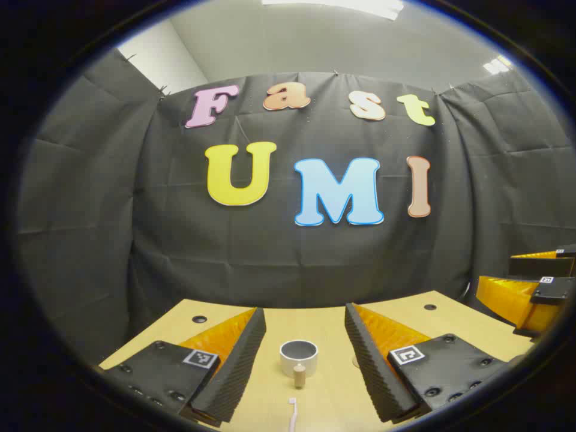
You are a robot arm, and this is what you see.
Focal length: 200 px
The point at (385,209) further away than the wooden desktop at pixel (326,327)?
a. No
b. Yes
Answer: b
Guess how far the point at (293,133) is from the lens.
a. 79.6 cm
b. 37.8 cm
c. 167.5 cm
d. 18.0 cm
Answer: a
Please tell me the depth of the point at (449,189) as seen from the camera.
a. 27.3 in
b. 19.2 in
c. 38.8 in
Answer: a
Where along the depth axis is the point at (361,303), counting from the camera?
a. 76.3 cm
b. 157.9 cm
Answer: a
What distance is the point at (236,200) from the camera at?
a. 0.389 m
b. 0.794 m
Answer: b
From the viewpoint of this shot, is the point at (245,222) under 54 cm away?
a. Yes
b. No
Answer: b
